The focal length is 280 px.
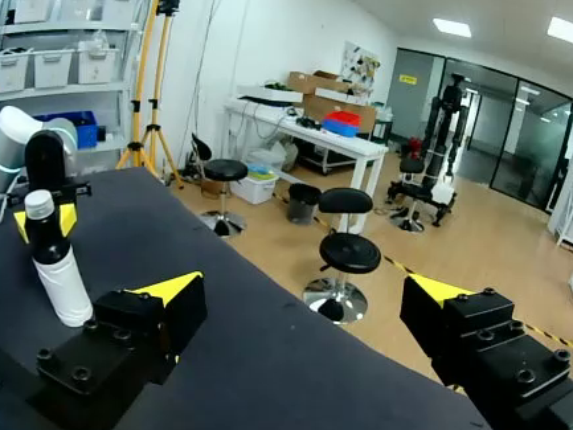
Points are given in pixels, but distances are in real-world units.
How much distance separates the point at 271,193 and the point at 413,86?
434.0 cm

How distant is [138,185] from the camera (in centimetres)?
73.5

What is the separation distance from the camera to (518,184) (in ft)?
13.072

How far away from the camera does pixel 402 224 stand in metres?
2.546

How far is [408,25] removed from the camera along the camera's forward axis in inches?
152.76

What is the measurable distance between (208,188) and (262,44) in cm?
172.4

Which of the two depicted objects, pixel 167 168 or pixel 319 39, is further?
pixel 319 39

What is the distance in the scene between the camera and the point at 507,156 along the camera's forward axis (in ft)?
13.252

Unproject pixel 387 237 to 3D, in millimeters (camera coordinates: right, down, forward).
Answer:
(874, 210, 2332)

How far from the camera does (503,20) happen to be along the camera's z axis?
6.769 ft

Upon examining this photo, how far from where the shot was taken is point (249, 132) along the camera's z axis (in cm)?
304.6

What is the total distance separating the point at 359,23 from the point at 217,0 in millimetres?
2723

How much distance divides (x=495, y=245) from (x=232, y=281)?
118.52 inches

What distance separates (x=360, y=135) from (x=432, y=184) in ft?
3.434

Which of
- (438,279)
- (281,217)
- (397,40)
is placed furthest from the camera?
(397,40)

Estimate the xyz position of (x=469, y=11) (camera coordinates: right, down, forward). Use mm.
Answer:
(2353, -2575, 2291)

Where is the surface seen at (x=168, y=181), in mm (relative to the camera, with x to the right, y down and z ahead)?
(-1146, -295, 2527)

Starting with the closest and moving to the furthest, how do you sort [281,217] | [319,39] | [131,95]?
[131,95]
[281,217]
[319,39]

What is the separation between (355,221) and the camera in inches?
91.81

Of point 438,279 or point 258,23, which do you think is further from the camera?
point 258,23

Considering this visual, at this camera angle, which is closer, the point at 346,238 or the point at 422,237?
the point at 346,238

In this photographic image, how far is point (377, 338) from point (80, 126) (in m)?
2.247

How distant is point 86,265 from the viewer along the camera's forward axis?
1.374 feet
